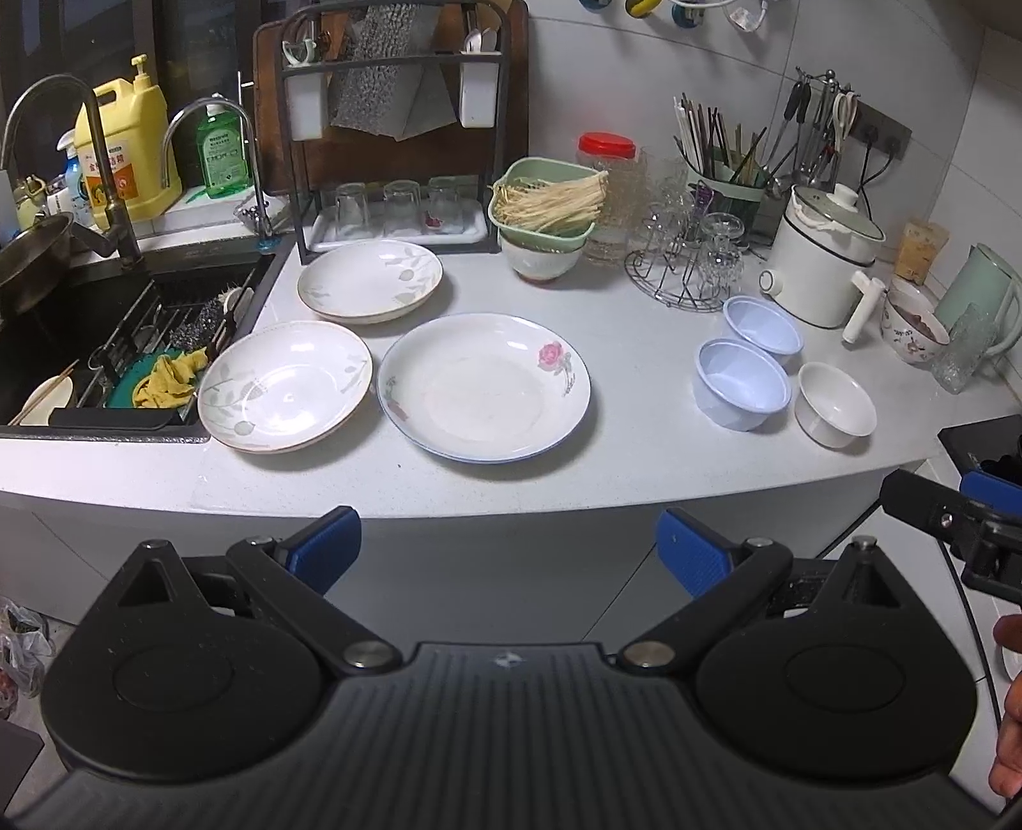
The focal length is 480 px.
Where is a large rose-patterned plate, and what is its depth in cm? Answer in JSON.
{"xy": [484, 387], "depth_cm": 48.6}
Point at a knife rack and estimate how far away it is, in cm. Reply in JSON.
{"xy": [390, 115], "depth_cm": 52.4}
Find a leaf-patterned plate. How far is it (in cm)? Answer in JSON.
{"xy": [286, 385], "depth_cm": 47.0}
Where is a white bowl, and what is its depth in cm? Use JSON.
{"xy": [835, 403], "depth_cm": 50.7}
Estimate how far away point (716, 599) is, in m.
0.07
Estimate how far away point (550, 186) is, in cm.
57.0
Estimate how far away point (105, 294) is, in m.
0.63
